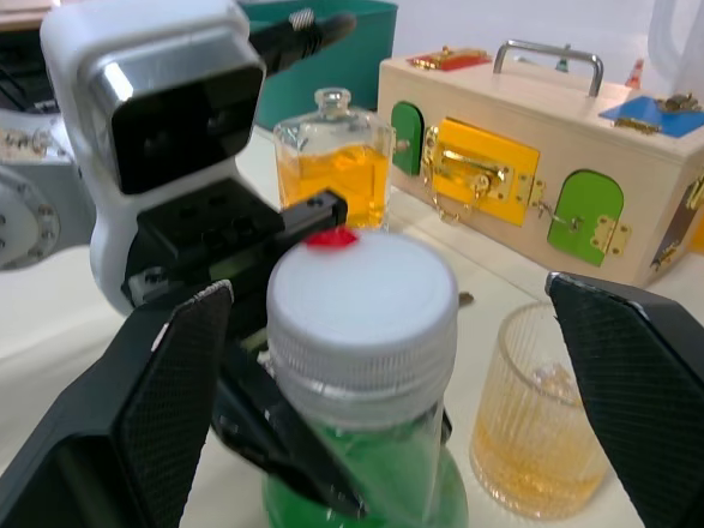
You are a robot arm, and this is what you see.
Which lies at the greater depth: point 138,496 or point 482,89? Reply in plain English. It would be point 482,89.
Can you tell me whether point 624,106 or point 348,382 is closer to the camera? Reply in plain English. Point 348,382 is closer.
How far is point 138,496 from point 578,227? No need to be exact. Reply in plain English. Somewhere around 15 inches.
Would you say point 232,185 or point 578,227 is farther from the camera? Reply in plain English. Probably point 578,227.
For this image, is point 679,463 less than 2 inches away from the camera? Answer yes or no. no
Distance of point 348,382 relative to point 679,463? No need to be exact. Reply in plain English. 2 inches or so.
